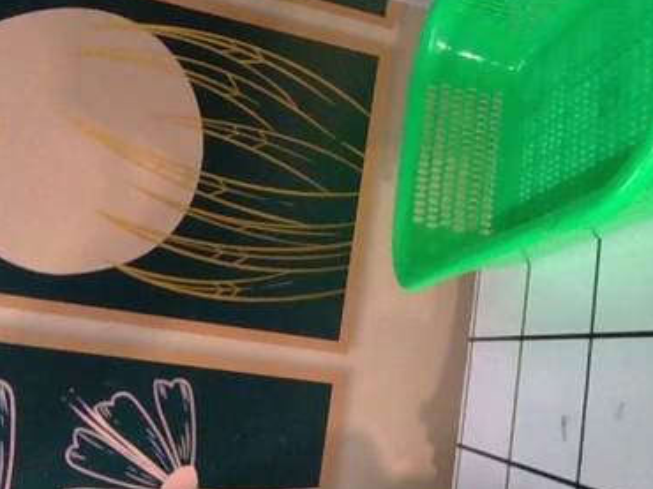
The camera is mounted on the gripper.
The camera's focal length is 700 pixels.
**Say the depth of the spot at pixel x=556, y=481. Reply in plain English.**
Roughly 46.3 centimeters from the viewpoint.

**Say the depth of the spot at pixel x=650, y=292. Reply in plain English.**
Roughly 40.2 centimeters from the viewpoint.

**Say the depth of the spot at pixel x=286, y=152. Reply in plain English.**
Roughly 72.7 centimeters from the viewpoint.

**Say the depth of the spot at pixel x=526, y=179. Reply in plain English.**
Roughly 58.3 centimeters from the viewpoint.

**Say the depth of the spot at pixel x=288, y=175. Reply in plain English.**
Roughly 72.4 centimeters from the viewpoint.

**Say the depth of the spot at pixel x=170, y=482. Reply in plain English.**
Roughly 65.8 centimeters from the viewpoint.

